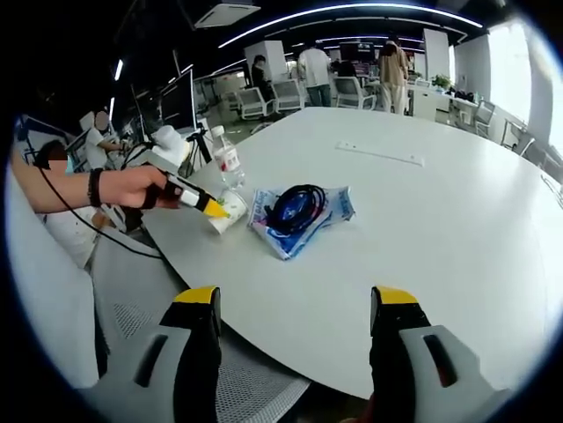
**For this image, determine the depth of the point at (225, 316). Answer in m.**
Roughly 0.23m.

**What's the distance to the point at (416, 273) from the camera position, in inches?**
It's about 9in away.

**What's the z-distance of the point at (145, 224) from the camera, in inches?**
I'd say 18in.

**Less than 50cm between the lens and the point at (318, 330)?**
Yes

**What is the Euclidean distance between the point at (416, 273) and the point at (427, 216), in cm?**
~14cm

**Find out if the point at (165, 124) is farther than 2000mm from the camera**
No

